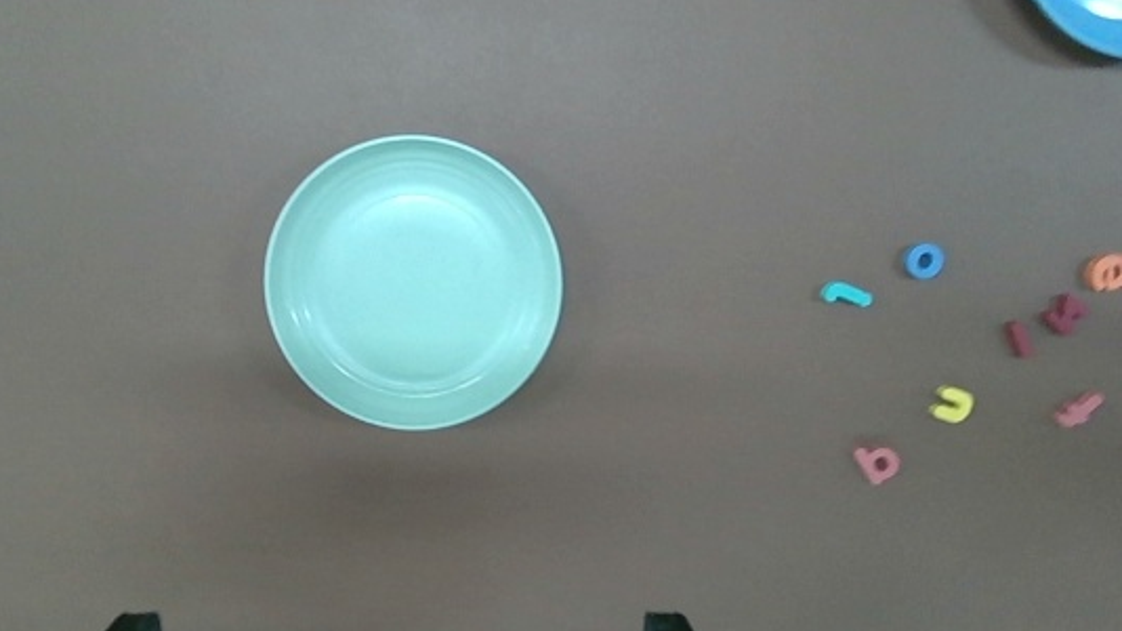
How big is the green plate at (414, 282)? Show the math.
True span ~ 19.9 cm
Opposite edges: (307, 177), (518, 388)
Span in the image = sqrt((518 - 307)**2 + (388 - 177)**2) = 298 px
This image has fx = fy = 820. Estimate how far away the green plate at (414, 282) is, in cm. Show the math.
Depth = focal length * true span / span in the image = 820 * 19.9 / 298 = 54.8 cm
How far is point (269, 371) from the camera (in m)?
0.575
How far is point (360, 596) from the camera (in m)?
0.603
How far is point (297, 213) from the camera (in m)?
0.542
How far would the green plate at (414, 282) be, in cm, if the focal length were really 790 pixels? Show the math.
Depth = focal length * true span / span in the image = 790 * 19.9 / 298 = 52.8 cm
